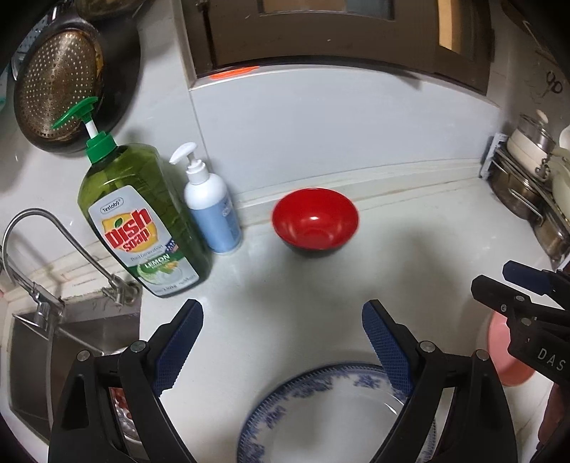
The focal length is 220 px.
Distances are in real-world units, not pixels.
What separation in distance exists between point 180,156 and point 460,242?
472mm

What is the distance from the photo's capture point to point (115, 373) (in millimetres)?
51

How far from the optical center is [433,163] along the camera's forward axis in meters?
0.392

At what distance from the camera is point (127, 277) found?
330 millimetres

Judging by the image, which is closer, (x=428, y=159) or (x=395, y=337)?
(x=395, y=337)

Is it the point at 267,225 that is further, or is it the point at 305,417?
the point at 267,225

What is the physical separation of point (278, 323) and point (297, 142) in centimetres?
25.7

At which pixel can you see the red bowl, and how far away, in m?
(315, 219), 0.346 m

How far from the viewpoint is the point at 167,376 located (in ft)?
0.211

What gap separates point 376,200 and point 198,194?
32.5cm

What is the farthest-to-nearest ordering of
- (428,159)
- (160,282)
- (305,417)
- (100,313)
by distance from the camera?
(428,159) → (100,313) → (160,282) → (305,417)

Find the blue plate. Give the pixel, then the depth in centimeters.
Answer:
(321,410), 18.5 centimeters

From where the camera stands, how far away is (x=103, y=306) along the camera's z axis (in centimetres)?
30.8

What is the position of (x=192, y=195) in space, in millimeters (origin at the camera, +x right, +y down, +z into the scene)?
(-111, -58, 250)

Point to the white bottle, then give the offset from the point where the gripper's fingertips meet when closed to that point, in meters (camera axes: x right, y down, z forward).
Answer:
(212,210), offset (-0.089, -0.075, 0.136)

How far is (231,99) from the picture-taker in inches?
9.06

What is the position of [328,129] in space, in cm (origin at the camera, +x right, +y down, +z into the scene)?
(6.9, -17.2, 29.6)

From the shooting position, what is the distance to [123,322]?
0.962 ft

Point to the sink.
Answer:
(53, 342)

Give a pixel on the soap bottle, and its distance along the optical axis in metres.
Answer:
(143, 217), 0.191 metres

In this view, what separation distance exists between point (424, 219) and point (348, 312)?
25.0 centimetres

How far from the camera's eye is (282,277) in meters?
0.311
